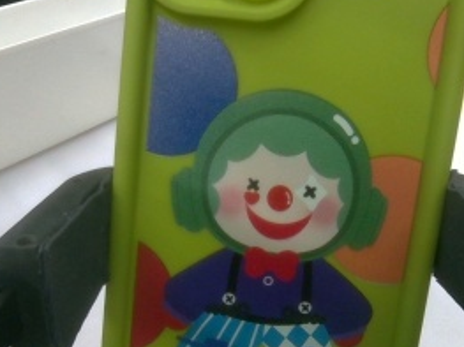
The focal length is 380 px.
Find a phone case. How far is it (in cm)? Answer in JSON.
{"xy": [293, 80], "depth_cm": 7.7}
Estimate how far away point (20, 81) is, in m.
0.284
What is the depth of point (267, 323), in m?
0.085
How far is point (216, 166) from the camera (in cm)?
8.0
